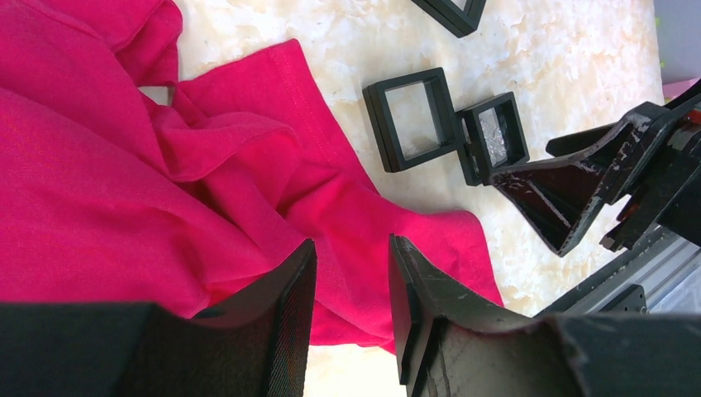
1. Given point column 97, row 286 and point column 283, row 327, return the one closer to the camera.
point column 283, row 327
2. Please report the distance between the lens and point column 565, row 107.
40.4 centimetres
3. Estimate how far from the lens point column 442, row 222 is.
27.5 centimetres
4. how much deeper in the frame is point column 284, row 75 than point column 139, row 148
8.5 centimetres
